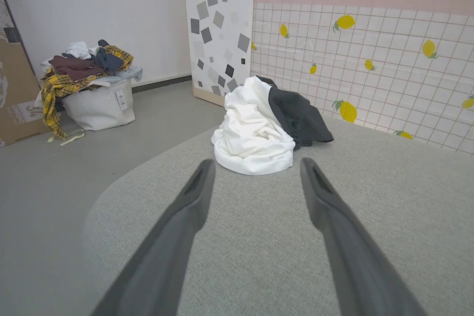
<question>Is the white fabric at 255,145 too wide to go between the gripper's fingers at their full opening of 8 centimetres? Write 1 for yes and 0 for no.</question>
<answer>1</answer>
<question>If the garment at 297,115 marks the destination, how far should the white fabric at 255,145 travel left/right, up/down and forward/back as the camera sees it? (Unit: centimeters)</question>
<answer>right: 7.5, up: 5.3, forward: 3.9</answer>
